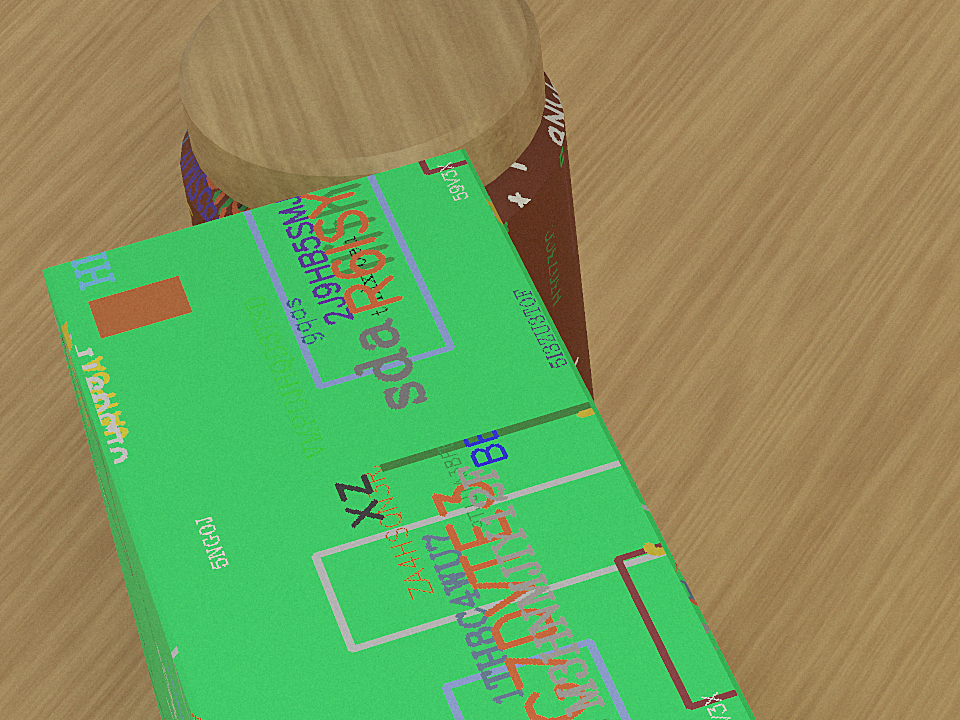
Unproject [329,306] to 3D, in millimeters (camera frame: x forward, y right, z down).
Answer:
(404, -19, -7)

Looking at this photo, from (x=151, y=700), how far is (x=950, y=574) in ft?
0.532

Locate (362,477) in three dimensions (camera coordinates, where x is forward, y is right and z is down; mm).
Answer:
(382, -14, 14)

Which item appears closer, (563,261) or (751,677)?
(563,261)

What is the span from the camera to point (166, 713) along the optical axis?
0.447m

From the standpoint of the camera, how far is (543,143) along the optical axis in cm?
53.7

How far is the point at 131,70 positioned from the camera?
0.781m

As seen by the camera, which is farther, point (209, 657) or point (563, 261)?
point (563, 261)

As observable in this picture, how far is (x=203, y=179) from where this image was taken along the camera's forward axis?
1.768 feet

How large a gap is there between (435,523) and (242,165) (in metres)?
0.157

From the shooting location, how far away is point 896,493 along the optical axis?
0.654 meters

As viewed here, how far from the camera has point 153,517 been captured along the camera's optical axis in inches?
14.97

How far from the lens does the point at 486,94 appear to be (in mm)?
521

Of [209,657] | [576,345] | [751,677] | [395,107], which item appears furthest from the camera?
[751,677]

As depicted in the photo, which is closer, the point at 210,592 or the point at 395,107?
the point at 210,592

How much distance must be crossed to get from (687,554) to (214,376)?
0.869ft

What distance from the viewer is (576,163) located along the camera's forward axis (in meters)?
0.739

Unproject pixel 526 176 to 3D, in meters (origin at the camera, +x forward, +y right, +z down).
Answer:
(0.532, 0.008, -0.031)

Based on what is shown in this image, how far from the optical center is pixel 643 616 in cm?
36.1

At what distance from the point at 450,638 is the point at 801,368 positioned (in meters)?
0.331

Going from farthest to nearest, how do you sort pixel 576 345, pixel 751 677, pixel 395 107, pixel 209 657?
pixel 751 677 → pixel 576 345 → pixel 395 107 → pixel 209 657

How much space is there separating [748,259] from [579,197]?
0.045 metres

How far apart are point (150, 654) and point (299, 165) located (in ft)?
0.344
